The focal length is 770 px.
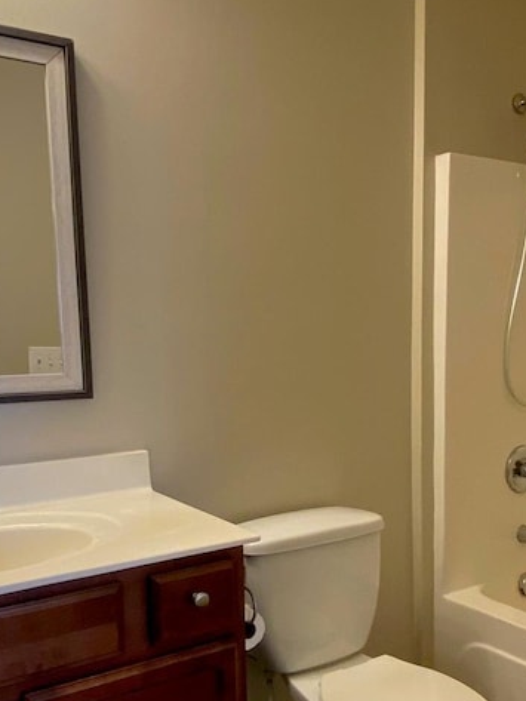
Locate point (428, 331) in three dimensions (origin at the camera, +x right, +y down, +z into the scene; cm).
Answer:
(50, -5, 232)

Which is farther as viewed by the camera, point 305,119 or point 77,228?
point 305,119

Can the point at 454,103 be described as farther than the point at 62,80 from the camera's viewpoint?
Yes

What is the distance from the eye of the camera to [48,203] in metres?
1.76

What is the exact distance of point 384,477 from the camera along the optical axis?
2.30 meters

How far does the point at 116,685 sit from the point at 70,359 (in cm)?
74

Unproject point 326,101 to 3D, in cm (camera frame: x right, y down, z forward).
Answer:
(18, -66, 216)

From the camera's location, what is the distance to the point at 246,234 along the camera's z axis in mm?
2029

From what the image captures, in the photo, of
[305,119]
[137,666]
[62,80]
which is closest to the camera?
[137,666]

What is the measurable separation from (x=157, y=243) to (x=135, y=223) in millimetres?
71

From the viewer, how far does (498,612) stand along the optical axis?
2.15m

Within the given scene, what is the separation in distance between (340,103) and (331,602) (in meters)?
1.34

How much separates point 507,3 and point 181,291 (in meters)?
1.42

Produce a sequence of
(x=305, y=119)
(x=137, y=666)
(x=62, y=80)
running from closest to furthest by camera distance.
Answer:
(x=137, y=666)
(x=62, y=80)
(x=305, y=119)

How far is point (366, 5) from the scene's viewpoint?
2225mm

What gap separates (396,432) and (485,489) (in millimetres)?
364

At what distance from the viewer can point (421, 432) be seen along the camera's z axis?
2336 millimetres

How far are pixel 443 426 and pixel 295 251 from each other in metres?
0.70

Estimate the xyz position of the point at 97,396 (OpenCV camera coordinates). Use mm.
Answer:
(-385, 111, 1816)

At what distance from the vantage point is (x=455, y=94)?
2.35m

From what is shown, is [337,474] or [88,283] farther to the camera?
[337,474]

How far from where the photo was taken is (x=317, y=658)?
187 cm

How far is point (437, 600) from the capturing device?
2308 millimetres
